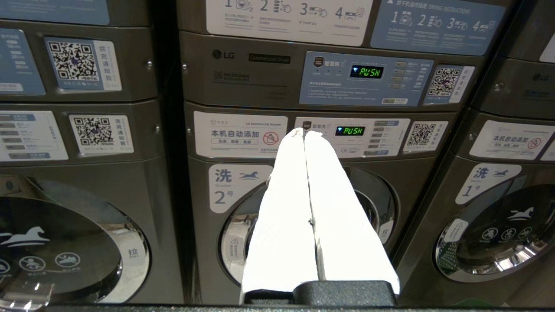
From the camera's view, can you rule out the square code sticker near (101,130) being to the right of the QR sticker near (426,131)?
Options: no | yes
yes
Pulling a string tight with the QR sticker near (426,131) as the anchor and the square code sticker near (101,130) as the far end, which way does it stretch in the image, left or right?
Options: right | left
left
